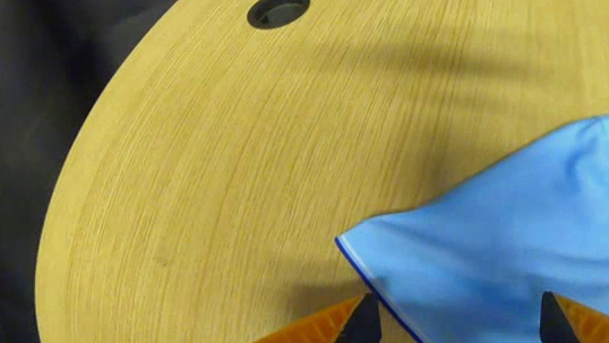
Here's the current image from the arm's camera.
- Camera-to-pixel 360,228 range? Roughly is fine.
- roughly 18 cm
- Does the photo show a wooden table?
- yep
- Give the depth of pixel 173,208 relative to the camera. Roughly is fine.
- roughly 23 cm
